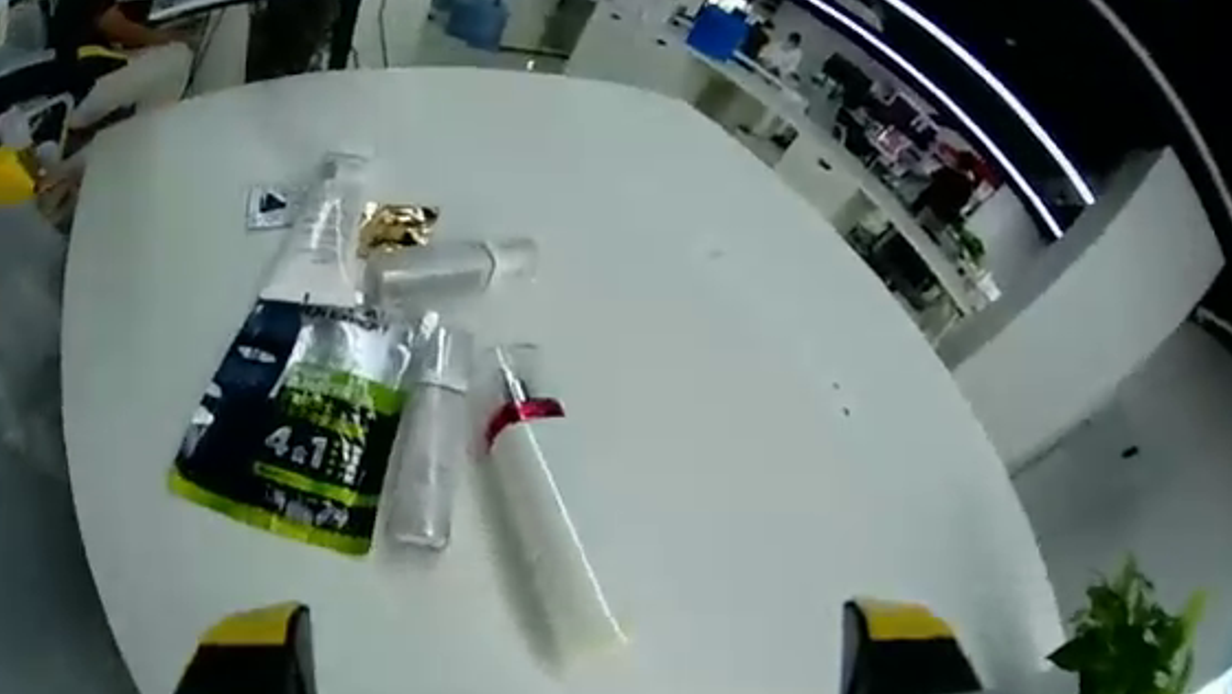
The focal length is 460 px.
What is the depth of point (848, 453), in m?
0.399
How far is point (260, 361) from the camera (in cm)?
21.3
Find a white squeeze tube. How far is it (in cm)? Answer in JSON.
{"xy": [525, 422], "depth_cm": 22.6}
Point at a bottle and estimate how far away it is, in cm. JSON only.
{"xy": [433, 438], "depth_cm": 21.0}
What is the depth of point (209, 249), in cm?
23.3
